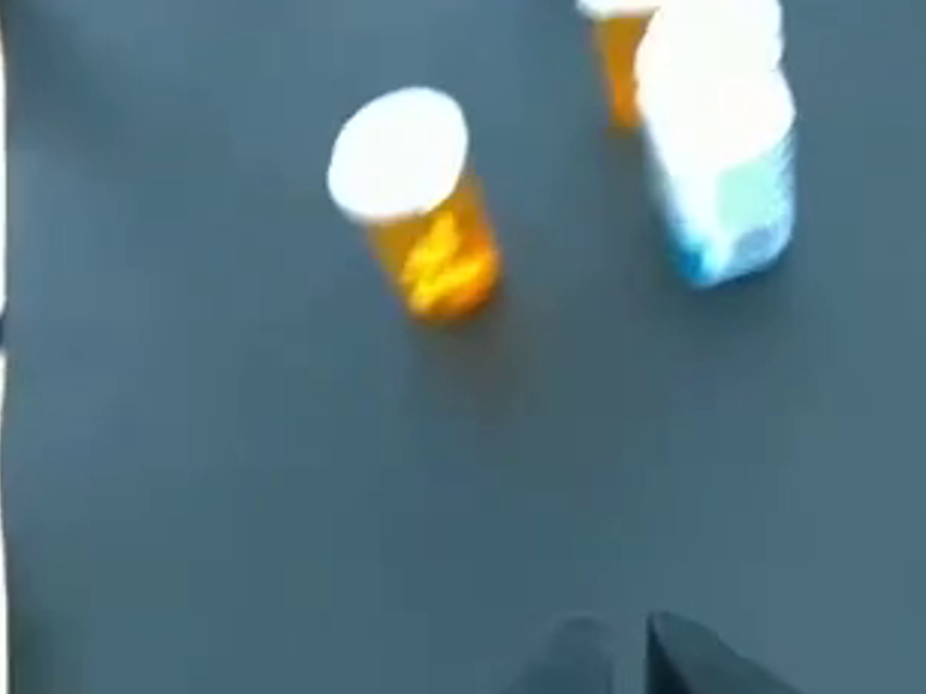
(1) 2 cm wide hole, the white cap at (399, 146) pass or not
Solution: Nope.
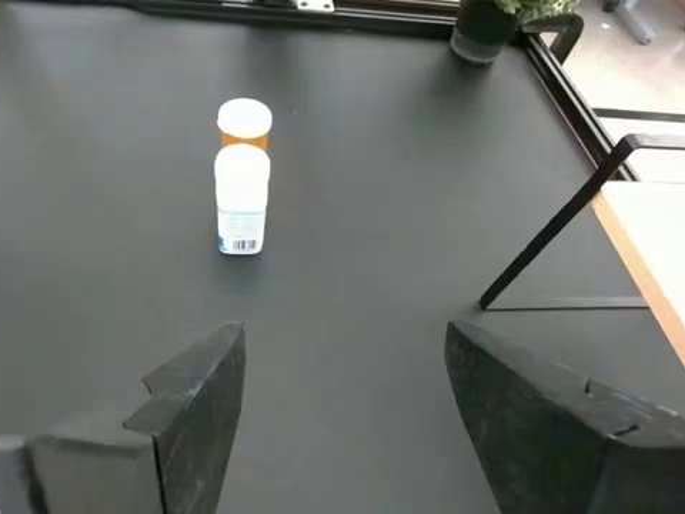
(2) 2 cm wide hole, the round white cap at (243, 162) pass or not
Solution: Nope.
